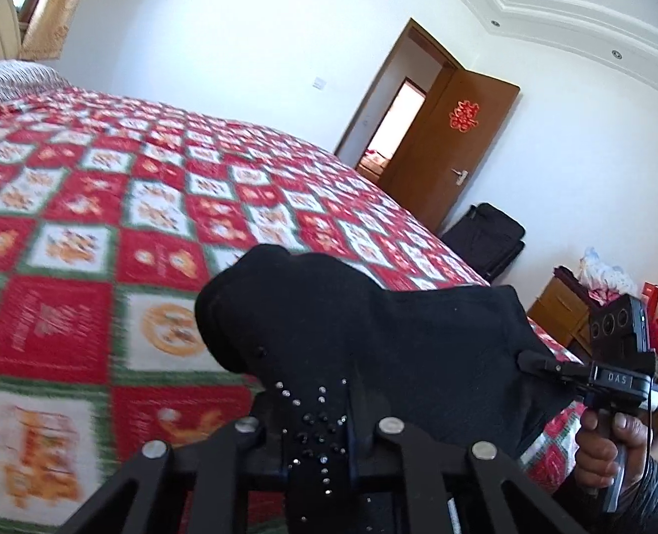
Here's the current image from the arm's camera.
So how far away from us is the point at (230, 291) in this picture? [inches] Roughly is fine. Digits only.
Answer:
4
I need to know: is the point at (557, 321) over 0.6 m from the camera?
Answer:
Yes.
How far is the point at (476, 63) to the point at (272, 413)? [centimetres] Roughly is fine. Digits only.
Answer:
358
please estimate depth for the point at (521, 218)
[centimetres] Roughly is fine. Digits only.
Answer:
210
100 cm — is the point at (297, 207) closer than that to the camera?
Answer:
Yes.
